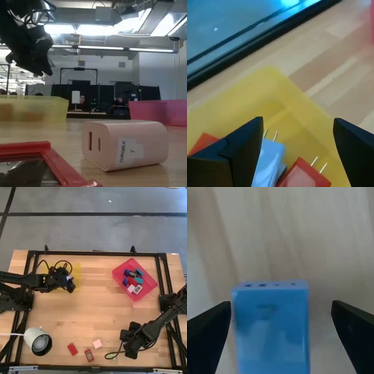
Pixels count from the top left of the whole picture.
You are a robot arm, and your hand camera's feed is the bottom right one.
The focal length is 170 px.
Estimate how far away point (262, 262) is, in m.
0.12
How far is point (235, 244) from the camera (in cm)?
12.1
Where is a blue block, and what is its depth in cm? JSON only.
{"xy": [269, 323], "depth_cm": 9.6}
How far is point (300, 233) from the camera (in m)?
0.11
